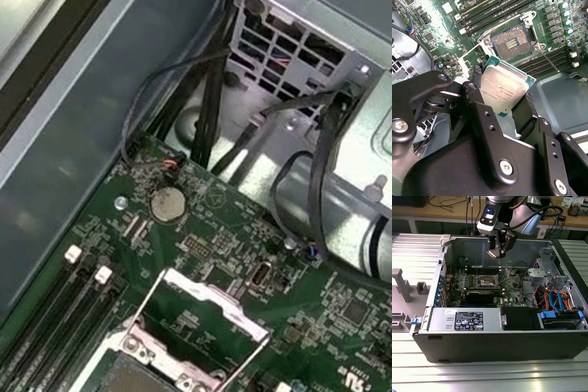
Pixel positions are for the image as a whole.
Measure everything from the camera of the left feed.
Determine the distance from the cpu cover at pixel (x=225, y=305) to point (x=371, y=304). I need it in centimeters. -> 10.4 centimeters
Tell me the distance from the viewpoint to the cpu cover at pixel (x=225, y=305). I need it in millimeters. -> 254 millimeters
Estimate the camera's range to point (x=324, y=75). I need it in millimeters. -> 287 millimeters
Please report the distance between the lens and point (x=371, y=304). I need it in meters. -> 0.312 meters
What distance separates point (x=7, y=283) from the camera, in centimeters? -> 26.9 centimeters
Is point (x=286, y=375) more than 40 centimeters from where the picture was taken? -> no
